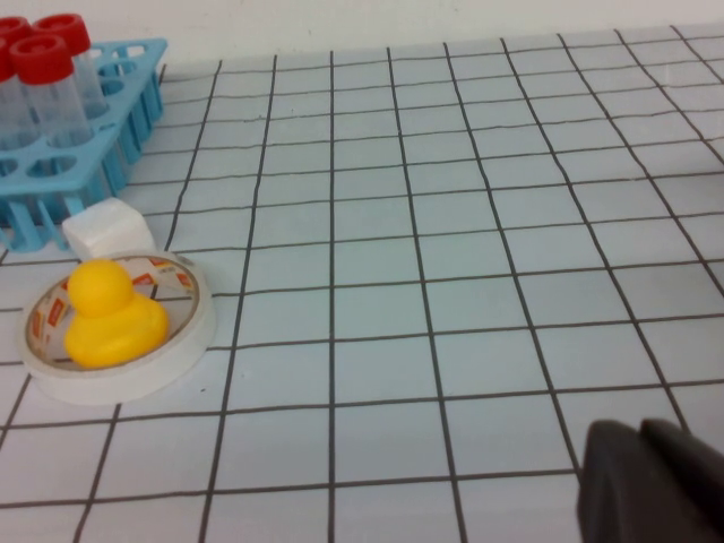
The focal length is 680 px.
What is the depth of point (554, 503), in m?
0.24
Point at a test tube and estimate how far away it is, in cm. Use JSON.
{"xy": [41, 57], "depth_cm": 31.8}
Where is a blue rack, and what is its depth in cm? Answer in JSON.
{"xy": [49, 183], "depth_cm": 32.2}
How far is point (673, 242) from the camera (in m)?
0.35
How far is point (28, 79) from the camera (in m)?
0.32
